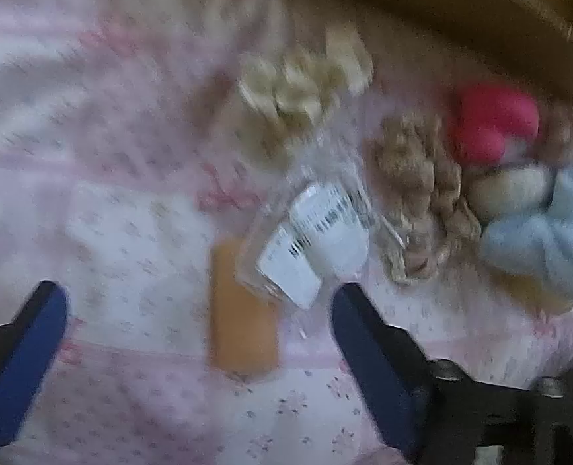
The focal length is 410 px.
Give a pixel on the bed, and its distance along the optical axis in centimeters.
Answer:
[19, 43], 12.3 centimeters

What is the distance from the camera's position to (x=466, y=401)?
7.0 centimetres

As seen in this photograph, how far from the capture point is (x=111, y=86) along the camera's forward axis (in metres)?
0.142

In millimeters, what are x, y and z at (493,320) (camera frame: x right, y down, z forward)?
(114, 50, 198)

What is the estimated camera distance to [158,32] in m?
0.144

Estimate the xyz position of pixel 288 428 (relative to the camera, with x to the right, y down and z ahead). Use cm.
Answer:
(0.4, 7.8, 15.0)

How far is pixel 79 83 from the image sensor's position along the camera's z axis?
13.7 cm

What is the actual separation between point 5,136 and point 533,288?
0.892 ft

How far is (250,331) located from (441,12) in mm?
167

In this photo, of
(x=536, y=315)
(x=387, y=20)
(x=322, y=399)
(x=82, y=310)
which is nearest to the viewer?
(x=82, y=310)

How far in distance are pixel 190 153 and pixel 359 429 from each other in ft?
0.444

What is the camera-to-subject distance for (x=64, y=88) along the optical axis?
0.135 metres

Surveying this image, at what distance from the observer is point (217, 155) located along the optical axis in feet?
0.518

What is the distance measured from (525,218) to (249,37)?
6.07 inches

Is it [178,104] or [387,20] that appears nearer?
[178,104]

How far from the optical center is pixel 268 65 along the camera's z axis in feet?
0.448

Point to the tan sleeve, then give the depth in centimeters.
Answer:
[244,334], 14.7 centimeters

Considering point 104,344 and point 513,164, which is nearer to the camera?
point 104,344

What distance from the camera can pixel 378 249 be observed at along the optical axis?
0.182 m
